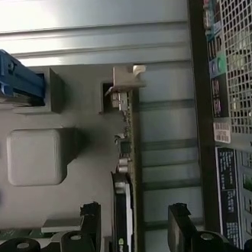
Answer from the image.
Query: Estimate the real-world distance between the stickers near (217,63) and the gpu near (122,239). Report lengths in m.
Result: 0.165 m
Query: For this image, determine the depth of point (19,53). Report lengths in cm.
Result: 29.4 cm
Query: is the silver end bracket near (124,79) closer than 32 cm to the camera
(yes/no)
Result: yes
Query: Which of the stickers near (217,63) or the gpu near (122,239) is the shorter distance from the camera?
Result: the gpu
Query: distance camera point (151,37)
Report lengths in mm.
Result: 298 mm
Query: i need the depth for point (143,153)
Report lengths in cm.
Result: 30.3 cm
